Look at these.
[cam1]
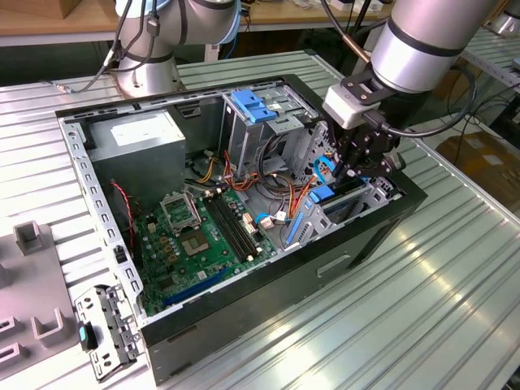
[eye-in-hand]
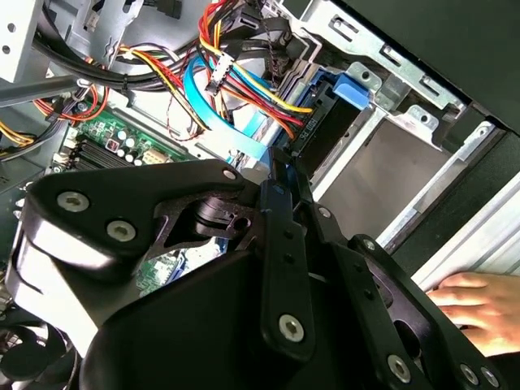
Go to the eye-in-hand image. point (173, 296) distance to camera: 6.9 cm
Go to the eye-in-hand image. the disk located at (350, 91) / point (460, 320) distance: 34.0 cm
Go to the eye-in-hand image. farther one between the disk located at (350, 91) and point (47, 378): point (47, 378)
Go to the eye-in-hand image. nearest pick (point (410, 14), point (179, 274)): point (410, 14)
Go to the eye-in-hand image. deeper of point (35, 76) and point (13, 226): point (13, 226)
